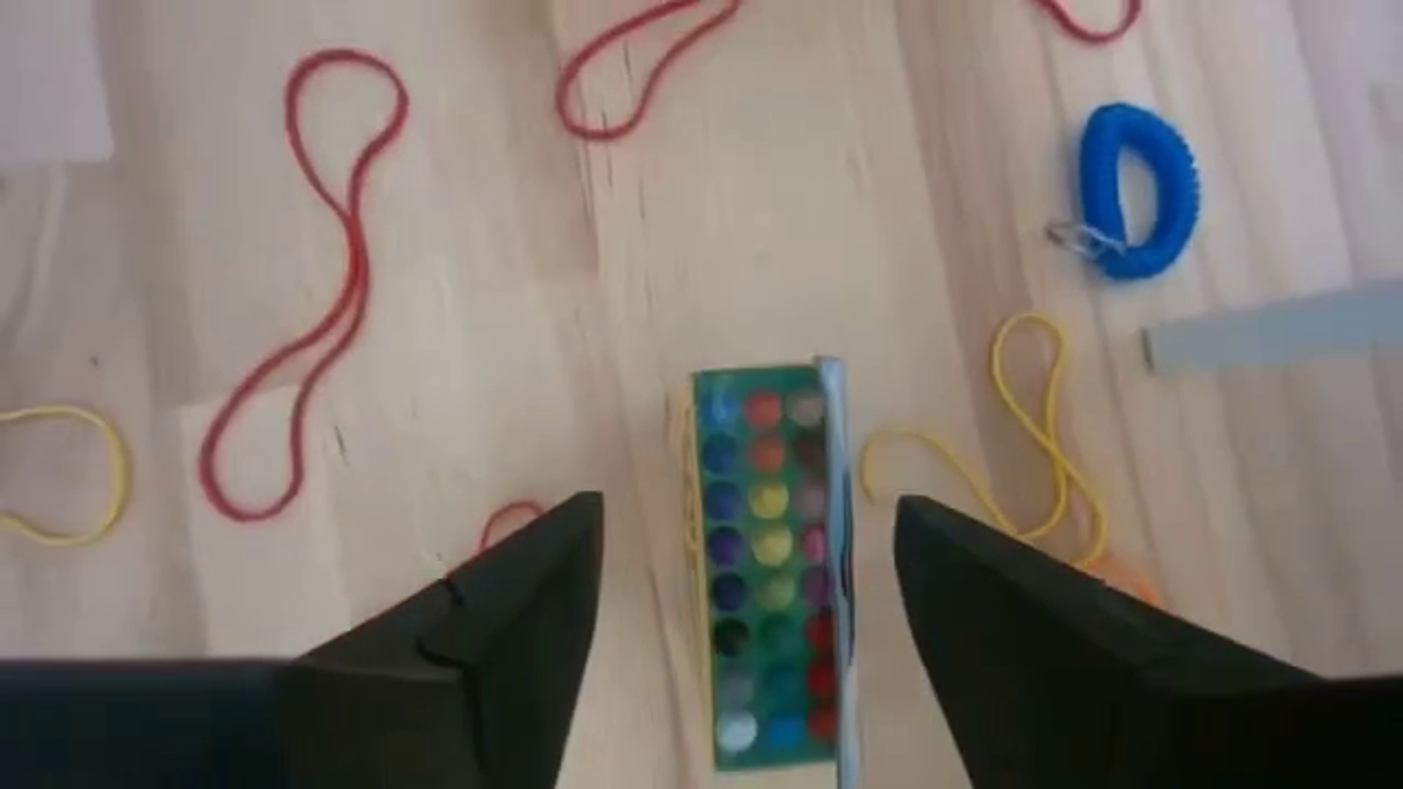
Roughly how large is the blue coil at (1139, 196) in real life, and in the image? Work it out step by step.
Physical size ≈ 5.6 cm
Endpoints: (1139, 108), (1139, 277)
Size in pixels = 277 - 108 = 169 px
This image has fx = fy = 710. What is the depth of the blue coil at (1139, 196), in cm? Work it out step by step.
Distance from the camera = focal length × physical size / size in pixels = 710 × 5.6 / 169 = 23.5 cm
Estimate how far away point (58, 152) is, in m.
0.214
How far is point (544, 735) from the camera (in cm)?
7.8
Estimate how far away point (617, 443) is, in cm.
22.1
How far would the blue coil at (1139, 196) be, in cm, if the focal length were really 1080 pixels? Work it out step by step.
Distance from the camera = focal length × physical size / size in pixels = 1080 × 5.6 / 169 = 35.8 cm
